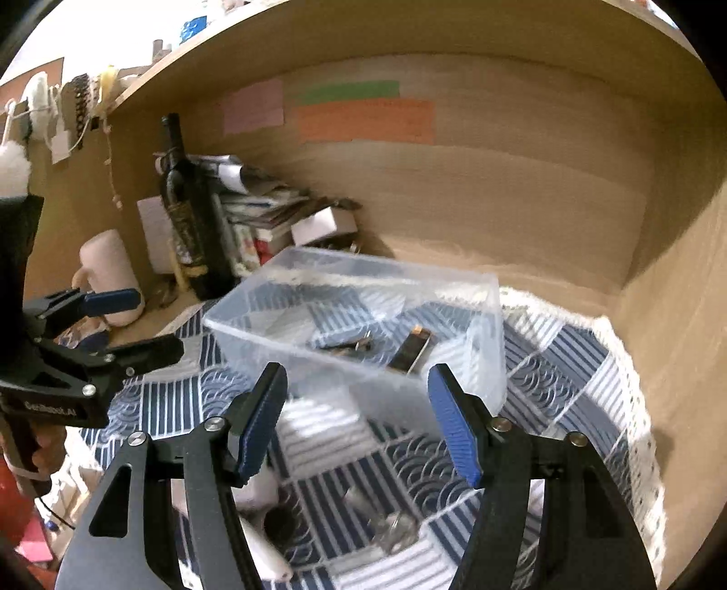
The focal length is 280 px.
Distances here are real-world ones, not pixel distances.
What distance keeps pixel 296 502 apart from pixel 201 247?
336 mm

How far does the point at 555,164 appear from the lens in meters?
0.250

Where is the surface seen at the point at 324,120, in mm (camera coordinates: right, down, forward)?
(-46, -265, 349)

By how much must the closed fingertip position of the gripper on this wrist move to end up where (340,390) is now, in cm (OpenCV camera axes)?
(-1.3, 3.3, 8.2)

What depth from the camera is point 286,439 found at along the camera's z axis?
0.695 ft

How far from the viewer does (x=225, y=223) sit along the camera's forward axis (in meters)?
0.365

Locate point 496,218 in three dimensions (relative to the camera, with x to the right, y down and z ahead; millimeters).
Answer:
(186, -109, 329)

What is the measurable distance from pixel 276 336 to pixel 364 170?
25.7 centimetres

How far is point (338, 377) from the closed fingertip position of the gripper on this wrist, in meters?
0.076

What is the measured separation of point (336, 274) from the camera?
36.8 centimetres

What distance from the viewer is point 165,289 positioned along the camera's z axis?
16.77 inches

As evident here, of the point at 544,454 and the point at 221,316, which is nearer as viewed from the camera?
the point at 544,454

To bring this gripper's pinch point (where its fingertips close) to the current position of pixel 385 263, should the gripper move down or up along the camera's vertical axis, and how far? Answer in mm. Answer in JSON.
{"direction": "up", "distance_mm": 79}

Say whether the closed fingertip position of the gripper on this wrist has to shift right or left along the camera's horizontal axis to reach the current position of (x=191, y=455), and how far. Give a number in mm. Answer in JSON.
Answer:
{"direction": "left", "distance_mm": 45}

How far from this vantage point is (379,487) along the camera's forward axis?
6.94 inches

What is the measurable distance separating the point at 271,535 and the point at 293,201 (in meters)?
0.389

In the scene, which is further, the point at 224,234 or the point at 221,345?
the point at 224,234

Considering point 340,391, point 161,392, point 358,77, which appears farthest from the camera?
point 358,77

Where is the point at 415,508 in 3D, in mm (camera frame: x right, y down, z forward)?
(43, 150, 159)

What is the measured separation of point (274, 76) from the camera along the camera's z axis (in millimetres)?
327

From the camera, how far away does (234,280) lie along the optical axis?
1.387 ft

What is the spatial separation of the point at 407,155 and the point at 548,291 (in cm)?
27.8

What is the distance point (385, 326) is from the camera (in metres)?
0.329

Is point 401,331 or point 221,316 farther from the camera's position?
point 401,331

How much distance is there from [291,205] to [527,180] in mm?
324

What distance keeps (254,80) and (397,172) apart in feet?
0.974

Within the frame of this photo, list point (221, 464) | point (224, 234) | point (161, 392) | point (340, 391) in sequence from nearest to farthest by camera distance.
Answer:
point (221, 464), point (340, 391), point (161, 392), point (224, 234)
